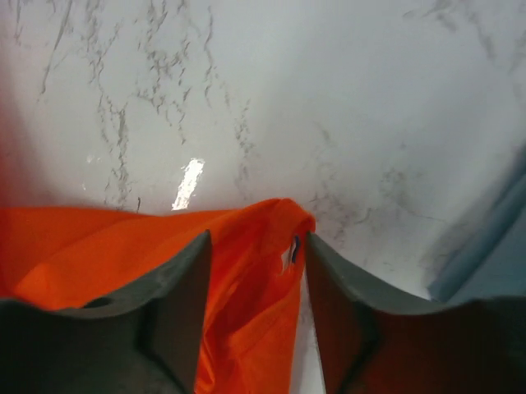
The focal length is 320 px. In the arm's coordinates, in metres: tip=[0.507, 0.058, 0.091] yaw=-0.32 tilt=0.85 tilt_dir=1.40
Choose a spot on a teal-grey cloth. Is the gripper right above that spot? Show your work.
Teal-grey cloth: at (488, 268)
Spot straight below the gripper: (272, 228)
Gap right in the image ≈ 0.114 m
Gap up in the image ≈ -0.017 m
Image right, in the arm's axes = (cos(yaw), sin(yaw)) = (cos(-0.32), sin(-0.32)) = (0.949, -0.315)
Image up, in the arm's axes = (-sin(yaw), cos(yaw)) = (0.315, 0.949)
Move = gap right × image right + gap up × image up = 0.114 × (0.949, -0.315) + (-0.017) × (0.315, 0.949) = (0.103, -0.052) m
Goal = tip + move = (0.507, 0.058) + (0.103, -0.052) = (0.610, 0.006) m
Distance to move = √(0.103² + (-0.052)²) = 0.115 m
Lined up (within 0.02 m)? 0.115 ≥ 0.02, so no
